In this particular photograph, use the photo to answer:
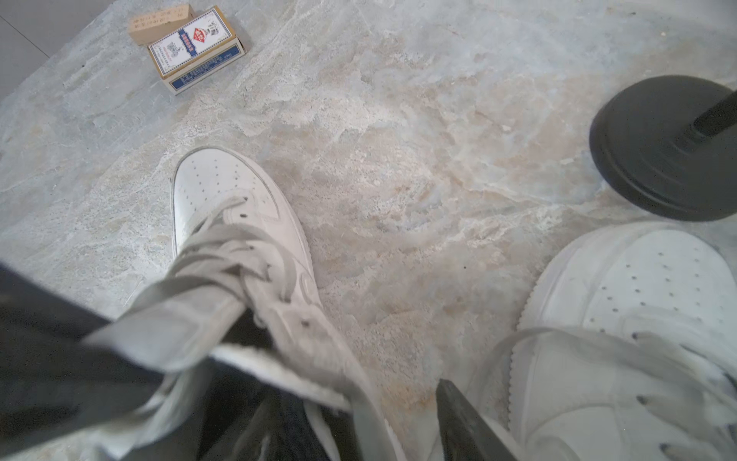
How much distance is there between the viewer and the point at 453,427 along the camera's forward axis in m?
0.076

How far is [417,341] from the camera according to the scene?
0.188 m

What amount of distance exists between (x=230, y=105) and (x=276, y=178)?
0.109m

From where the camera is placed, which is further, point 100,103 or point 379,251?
point 100,103

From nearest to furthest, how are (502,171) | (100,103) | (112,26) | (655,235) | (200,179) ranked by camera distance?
(655,235) → (200,179) → (502,171) → (100,103) → (112,26)

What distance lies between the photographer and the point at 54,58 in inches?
13.58

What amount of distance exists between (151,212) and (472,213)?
0.296m

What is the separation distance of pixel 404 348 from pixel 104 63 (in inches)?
18.76

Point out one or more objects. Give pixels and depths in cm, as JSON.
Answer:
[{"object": "wooden block", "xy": [159, 23], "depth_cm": 31.7}, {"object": "card box", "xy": [195, 48], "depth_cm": 28.6}]

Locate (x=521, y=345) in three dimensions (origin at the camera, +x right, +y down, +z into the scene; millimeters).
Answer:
(108, 62, 170)

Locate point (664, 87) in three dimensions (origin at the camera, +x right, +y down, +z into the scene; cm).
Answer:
(24.5, -11.6, 20.6)

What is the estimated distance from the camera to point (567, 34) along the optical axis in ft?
0.842

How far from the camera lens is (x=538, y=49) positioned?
0.255 metres

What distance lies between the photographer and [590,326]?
142 mm

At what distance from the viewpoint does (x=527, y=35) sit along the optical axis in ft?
0.859

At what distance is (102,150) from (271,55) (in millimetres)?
210

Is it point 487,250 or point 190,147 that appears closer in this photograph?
point 487,250

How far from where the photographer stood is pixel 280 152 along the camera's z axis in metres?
0.255
